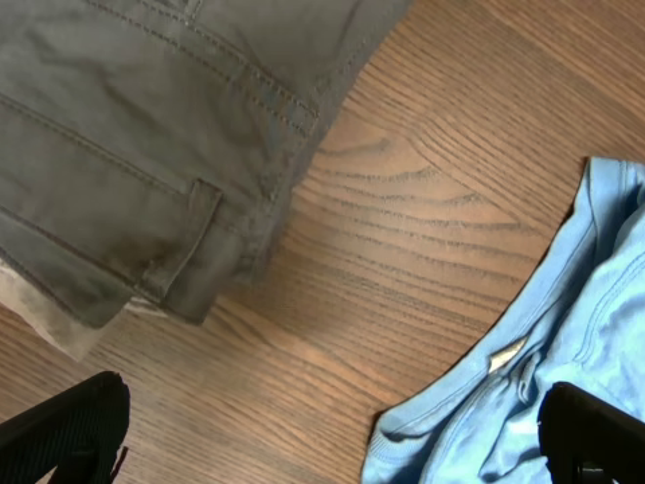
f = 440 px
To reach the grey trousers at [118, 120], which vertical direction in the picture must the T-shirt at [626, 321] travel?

Up

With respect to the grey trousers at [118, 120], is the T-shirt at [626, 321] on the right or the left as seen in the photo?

Right

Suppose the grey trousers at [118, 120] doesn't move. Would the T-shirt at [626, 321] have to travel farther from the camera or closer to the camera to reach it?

Closer

